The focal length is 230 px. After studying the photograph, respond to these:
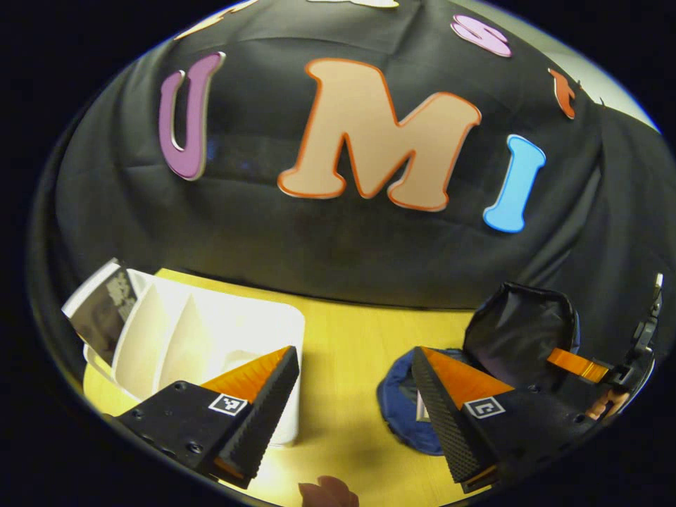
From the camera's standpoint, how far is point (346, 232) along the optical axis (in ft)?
1.505

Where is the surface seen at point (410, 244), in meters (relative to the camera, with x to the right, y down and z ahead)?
(0.161, -0.023, 0.486)

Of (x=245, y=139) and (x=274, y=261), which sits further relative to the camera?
(x=274, y=261)

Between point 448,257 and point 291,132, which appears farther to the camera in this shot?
point 448,257

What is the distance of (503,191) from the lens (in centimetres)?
41.4

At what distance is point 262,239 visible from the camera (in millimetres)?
457

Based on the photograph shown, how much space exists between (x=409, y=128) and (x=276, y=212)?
30.8 centimetres

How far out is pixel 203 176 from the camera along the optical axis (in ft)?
1.186

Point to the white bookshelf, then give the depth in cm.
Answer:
(212,338), 36.1 cm

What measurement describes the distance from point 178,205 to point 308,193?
29.5 centimetres

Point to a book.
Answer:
(103, 309)

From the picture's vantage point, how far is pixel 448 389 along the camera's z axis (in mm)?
80

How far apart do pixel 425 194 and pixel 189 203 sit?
493 mm

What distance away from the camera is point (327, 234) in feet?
1.506

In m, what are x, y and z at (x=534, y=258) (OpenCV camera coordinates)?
(0.624, 0.016, 0.520)

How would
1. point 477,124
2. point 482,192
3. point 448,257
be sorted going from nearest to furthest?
point 477,124
point 482,192
point 448,257

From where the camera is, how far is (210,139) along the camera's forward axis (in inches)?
12.57

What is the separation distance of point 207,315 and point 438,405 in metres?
0.370

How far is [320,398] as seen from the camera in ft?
1.143
